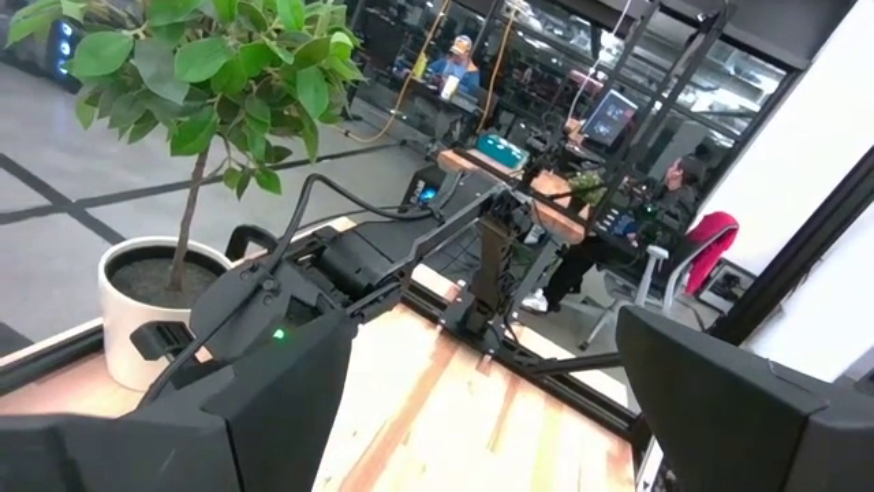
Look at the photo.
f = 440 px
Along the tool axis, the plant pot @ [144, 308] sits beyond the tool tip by 28 cm.
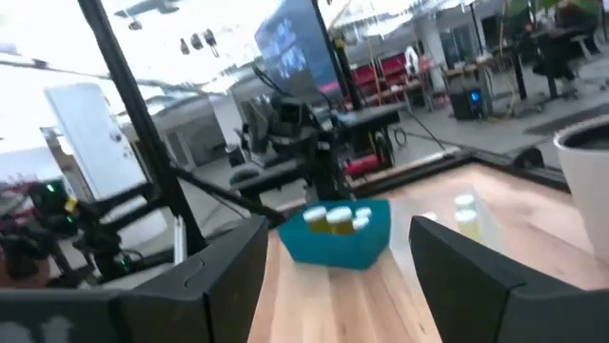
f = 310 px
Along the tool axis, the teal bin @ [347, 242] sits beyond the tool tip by 31 cm.
